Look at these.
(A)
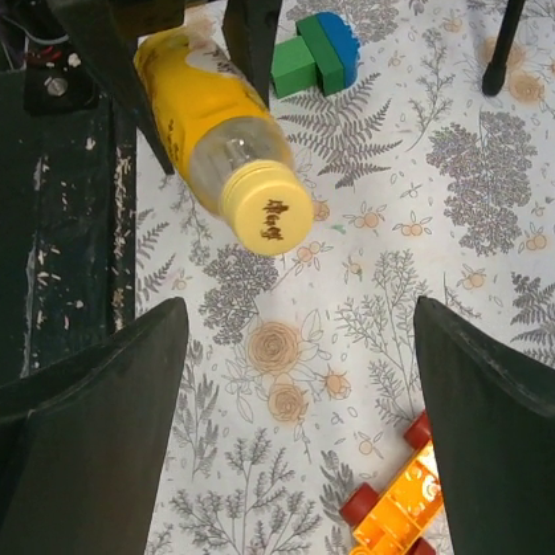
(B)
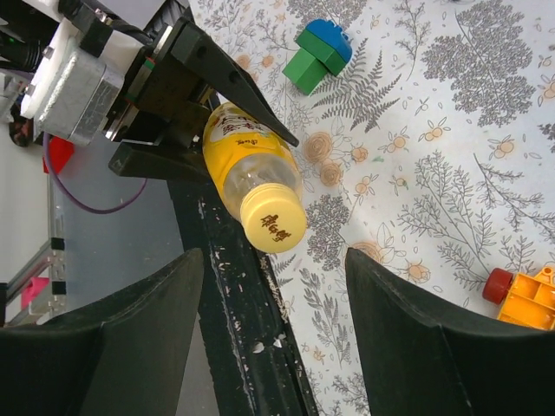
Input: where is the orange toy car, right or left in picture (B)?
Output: right
